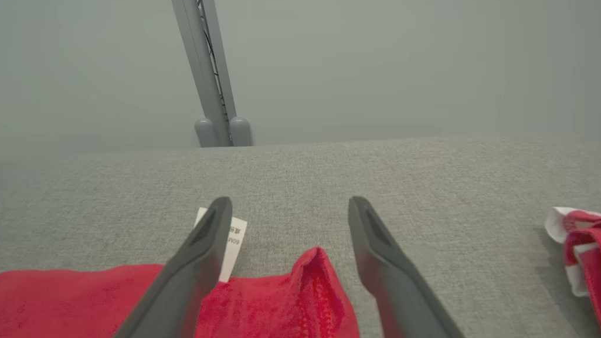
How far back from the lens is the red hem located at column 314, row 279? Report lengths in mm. 133
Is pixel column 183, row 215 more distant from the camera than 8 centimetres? Yes
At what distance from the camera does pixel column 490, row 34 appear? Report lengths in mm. 478
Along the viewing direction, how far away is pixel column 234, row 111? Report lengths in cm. 56
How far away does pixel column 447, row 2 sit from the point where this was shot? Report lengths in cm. 45
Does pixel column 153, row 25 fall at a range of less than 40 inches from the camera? Yes
